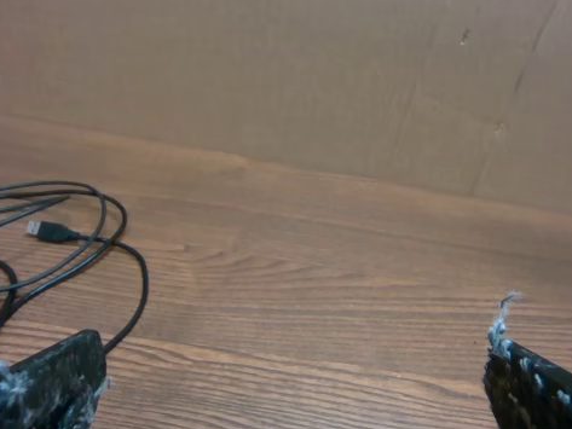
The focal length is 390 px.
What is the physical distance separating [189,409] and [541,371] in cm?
23.2

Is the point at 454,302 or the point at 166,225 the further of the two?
the point at 166,225

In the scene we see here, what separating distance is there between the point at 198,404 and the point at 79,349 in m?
0.198

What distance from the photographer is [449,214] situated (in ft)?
1.842

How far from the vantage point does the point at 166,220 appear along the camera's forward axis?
0.436 meters

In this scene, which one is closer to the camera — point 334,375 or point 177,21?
point 334,375

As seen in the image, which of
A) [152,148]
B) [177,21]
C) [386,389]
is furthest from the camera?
[152,148]

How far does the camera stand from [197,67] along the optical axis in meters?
0.566

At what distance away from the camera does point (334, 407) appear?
27.0 centimetres

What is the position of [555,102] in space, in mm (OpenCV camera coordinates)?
(396, -165, 557)

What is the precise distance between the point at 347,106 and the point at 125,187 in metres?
0.327

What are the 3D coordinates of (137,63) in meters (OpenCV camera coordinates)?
(-0.212, -0.217, 0.569)

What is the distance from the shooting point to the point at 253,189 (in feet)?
1.744

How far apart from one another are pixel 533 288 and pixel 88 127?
2.149 feet

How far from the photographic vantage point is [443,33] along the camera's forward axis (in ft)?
1.724

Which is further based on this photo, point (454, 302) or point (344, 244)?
point (344, 244)

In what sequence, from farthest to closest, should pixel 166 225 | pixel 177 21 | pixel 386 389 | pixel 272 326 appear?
pixel 177 21 → pixel 166 225 → pixel 272 326 → pixel 386 389

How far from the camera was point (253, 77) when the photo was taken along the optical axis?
0.569 meters

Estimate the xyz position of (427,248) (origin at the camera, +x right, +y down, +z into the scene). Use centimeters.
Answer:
(17.3, 4.1, 47.3)

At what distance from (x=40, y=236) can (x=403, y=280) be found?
355mm

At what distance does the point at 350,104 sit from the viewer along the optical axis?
57.8 centimetres

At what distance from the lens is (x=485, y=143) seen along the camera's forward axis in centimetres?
59.2

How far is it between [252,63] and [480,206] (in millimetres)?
410
